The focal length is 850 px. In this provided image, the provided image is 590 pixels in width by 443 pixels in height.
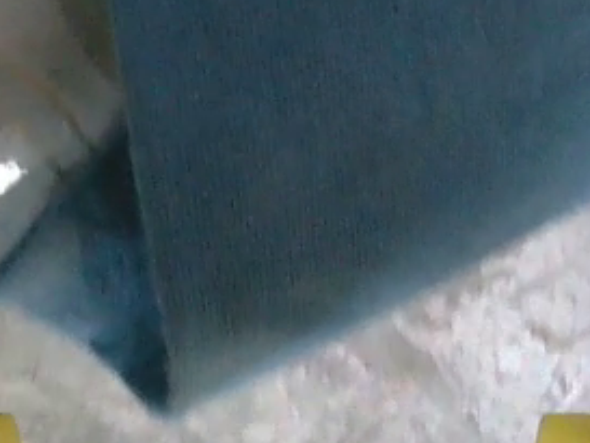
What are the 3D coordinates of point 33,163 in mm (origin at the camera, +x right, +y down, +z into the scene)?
(-29, -7, 93)

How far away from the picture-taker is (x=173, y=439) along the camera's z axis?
12.8 cm

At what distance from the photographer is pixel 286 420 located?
0.138 metres

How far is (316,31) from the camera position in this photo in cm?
9.1

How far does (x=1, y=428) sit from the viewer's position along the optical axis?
0.089m

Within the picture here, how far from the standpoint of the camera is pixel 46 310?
10.4 centimetres

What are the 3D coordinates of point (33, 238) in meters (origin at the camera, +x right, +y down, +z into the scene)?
(-0.030, 0.002, 0.097)

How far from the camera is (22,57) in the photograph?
0.281 feet

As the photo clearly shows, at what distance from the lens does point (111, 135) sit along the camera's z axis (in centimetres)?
9.6

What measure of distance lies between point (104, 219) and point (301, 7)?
0.034 metres

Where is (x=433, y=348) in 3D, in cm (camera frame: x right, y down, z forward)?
(2.3, 2.1, 14.7)

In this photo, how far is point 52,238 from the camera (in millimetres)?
98

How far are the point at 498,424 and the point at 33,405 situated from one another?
0.095 m

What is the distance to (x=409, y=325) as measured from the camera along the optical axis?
0.460ft
